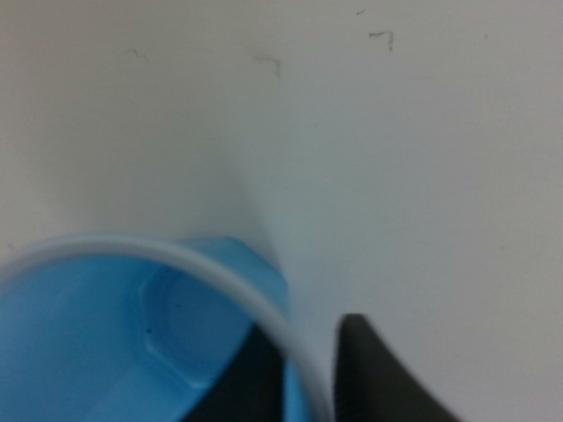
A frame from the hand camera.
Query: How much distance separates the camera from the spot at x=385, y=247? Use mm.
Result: 174 mm
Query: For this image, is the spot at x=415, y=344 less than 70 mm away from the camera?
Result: No
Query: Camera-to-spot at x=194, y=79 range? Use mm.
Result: 174 mm
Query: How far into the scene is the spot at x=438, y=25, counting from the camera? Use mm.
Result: 165 mm
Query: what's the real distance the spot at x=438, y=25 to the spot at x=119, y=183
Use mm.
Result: 117 mm
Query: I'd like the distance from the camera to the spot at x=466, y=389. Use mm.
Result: 175 mm
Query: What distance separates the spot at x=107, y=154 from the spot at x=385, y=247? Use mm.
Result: 99 mm
